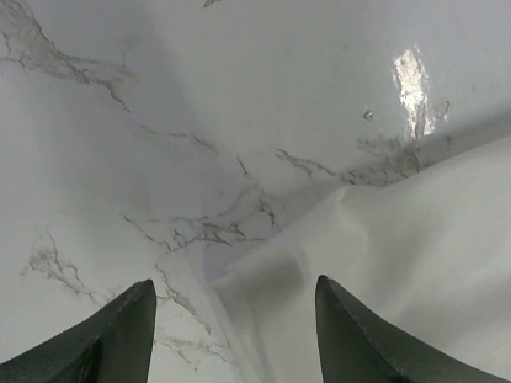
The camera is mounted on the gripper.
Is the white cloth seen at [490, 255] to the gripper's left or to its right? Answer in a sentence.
Aligning the TCP with the white cloth requires a shift to the right.
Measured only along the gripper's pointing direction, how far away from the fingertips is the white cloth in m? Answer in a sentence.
The axial distance from the jaws to the white cloth is 0.032 m.
